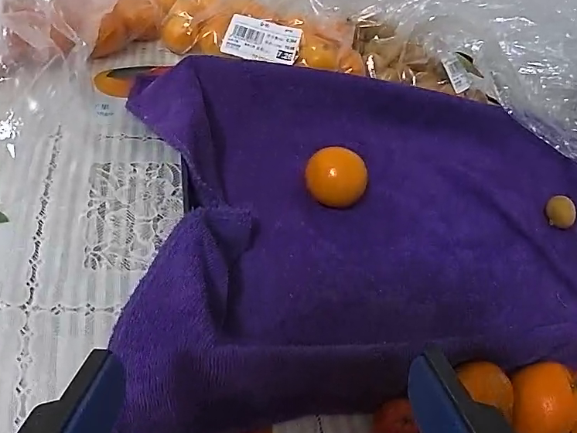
Hey, the place where the orange near (334, 168) is: how would the purple towel near (274, 308) have to move to get there, in the camera's left/right, up/down and forward/back? Roughly is fine.
Answer: right 33 mm, then up 70 mm, then forward 37 mm
Based on the image, is the orange near (334, 168) more than 20 mm across? Return a boolean.
Answer: true
